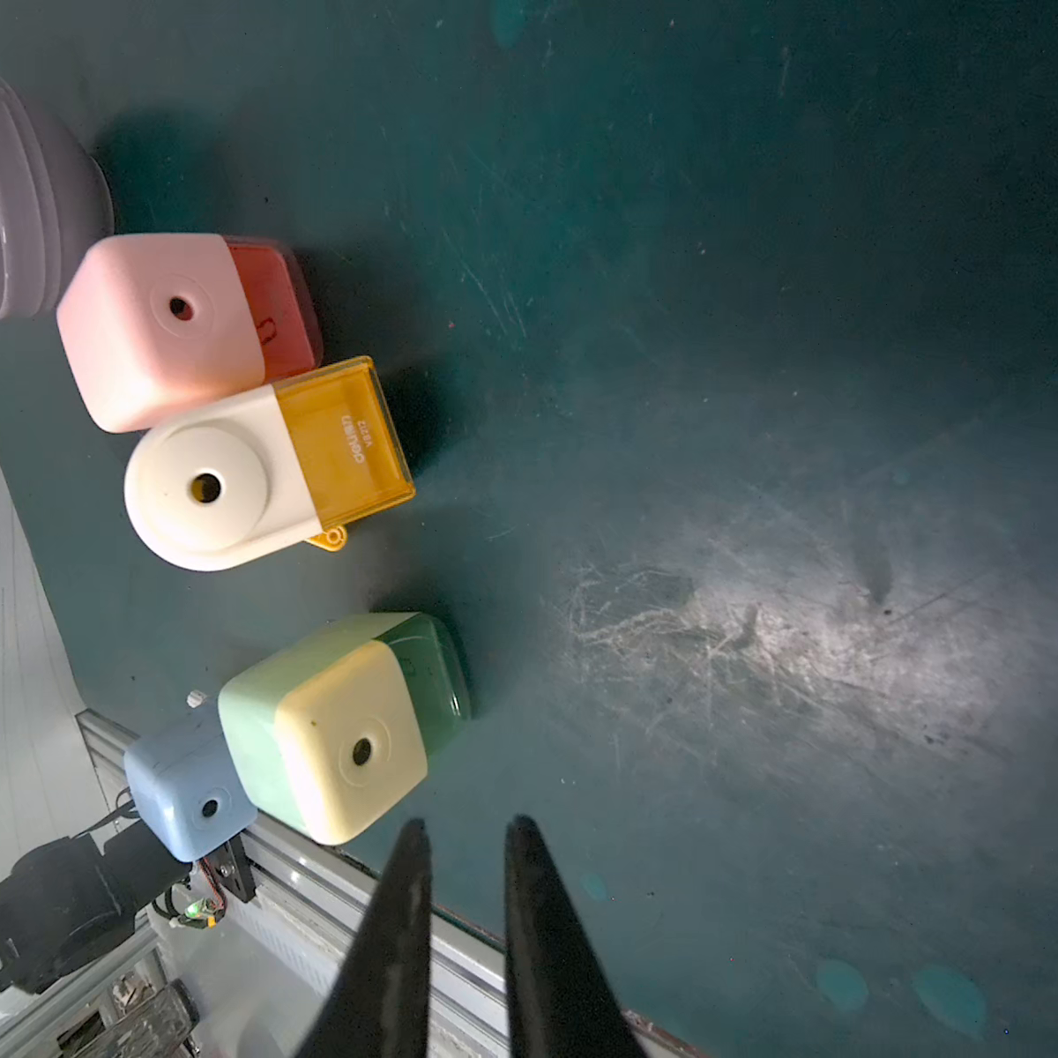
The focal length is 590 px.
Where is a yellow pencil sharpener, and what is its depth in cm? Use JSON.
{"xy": [258, 472], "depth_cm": 18.2}
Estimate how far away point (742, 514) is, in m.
0.16
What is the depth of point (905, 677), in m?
0.15
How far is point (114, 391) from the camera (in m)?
0.21
